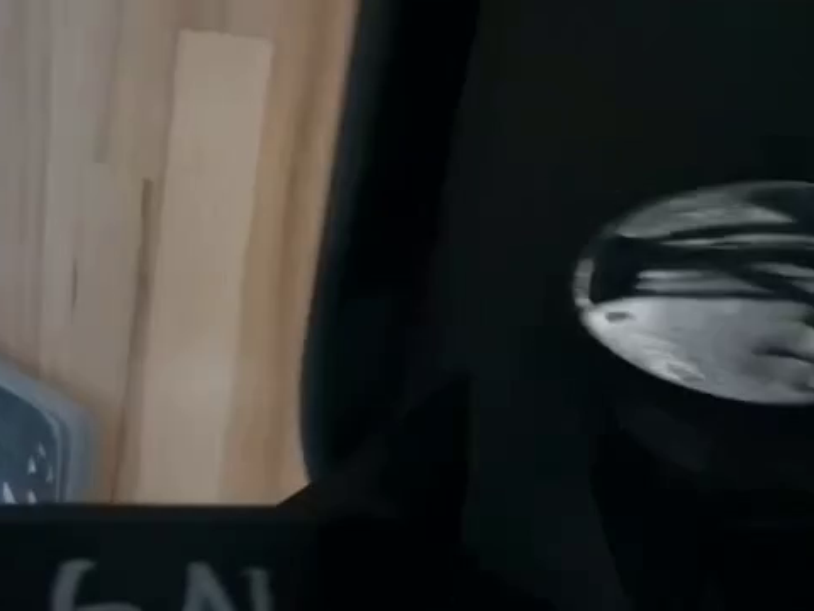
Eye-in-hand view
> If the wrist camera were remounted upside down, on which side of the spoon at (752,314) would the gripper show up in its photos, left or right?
right
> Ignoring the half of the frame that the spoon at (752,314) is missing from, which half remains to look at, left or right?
right
